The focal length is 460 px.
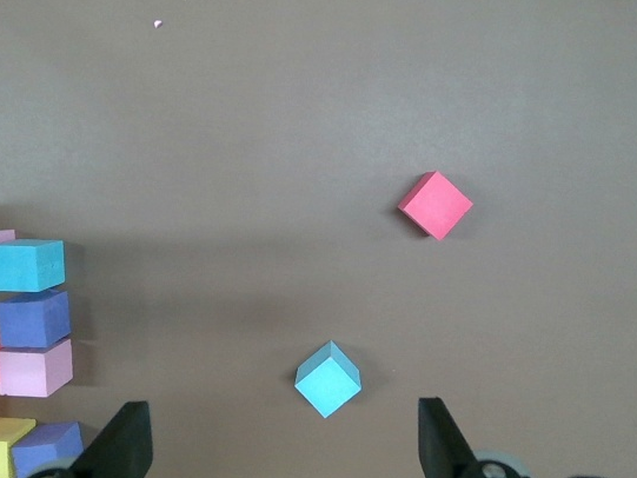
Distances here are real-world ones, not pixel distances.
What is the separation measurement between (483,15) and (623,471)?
0.647 meters

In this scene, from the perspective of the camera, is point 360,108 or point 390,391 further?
point 390,391

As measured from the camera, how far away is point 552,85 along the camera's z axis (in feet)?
1.882

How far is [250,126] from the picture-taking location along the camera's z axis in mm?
592

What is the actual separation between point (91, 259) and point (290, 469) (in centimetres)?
40.6

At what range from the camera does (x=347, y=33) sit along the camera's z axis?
57.3cm

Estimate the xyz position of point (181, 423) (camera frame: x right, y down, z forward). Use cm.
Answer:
(-19.5, 26.3, 64.5)

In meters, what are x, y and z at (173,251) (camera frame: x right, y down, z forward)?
(-0.196, 0.017, 0.615)

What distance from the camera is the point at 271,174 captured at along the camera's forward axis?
0.598 m

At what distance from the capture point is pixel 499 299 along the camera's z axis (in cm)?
60.9

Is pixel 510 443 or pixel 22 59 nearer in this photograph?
pixel 22 59

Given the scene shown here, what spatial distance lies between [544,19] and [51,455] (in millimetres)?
849

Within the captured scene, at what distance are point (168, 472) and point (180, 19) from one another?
2.055 feet

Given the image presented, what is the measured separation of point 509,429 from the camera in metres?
0.631

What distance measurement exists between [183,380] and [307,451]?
0.667 ft

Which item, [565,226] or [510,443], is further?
[510,443]

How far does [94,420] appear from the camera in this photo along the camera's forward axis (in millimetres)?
649

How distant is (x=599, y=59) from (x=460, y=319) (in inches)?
14.70

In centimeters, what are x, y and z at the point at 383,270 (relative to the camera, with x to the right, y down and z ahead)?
(8.6, 4.2, 60.9)

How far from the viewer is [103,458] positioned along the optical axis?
11.4cm

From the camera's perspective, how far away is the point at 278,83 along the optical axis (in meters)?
0.584
